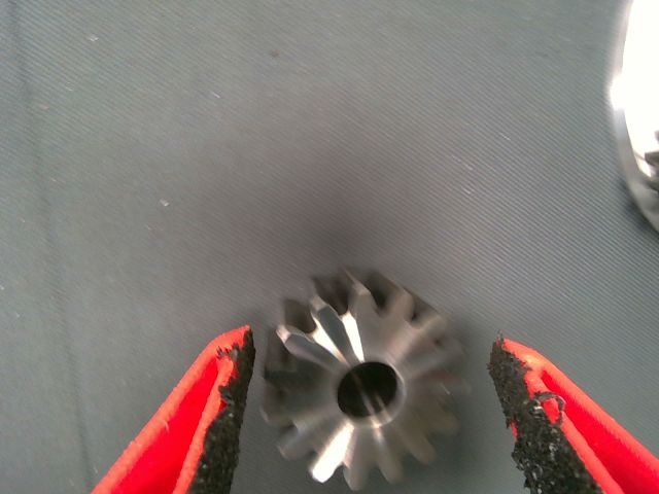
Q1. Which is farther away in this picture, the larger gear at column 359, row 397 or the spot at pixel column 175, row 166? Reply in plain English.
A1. Of the larger gear at column 359, row 397 and the spot at pixel column 175, row 166, the one sitting further away is the spot at pixel column 175, row 166.

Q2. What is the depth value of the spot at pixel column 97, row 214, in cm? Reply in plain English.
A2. Relative to the camera, the spot at pixel column 97, row 214 sits at a depth of 11 centimeters.

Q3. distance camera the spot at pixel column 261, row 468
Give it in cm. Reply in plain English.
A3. The camera is separated from the spot at pixel column 261, row 468 by 13 centimeters.

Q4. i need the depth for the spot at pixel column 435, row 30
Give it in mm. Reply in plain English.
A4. The spot at pixel column 435, row 30 lies at roughly 120 millimeters from the camera.

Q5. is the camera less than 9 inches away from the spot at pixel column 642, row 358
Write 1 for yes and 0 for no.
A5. 1

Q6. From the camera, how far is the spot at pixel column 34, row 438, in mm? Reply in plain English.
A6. The depth of the spot at pixel column 34, row 438 is 117 millimeters.

